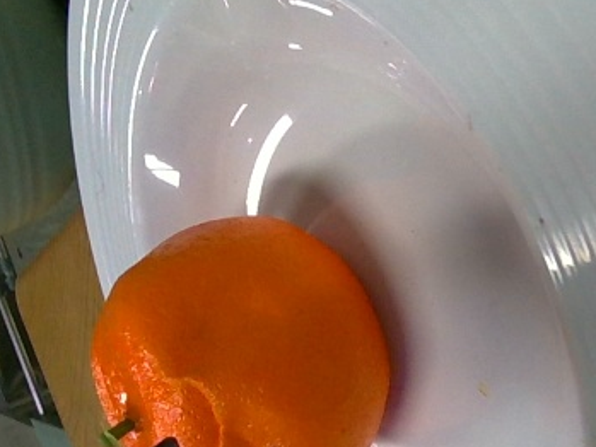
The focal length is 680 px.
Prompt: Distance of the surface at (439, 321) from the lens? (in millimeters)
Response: 142

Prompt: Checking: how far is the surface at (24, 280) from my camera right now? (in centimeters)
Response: 47.6

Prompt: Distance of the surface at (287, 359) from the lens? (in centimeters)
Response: 13.6

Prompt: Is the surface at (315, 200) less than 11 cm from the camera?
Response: no

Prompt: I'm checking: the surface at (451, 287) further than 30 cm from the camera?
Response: no

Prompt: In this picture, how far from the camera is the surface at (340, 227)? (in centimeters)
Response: 16.5

